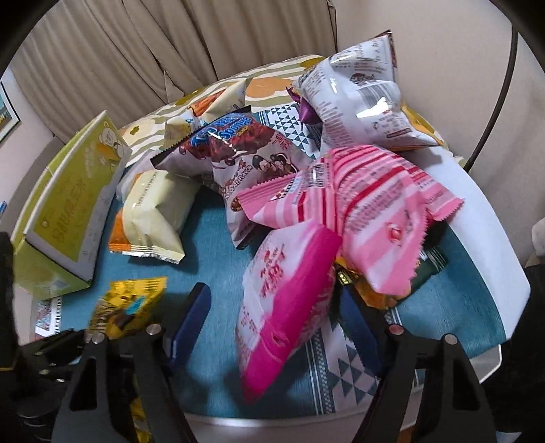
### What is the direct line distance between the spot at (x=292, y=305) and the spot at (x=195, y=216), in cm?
About 15.5 centimetres apart.

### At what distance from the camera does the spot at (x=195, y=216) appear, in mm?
About 201 millimetres.

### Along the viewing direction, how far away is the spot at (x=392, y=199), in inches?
Its depth is about 3.2 inches.

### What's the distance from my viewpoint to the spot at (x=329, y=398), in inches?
About 3.9 inches from the camera.

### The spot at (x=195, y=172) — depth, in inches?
6.3 inches from the camera.

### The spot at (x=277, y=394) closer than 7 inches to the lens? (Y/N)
Y

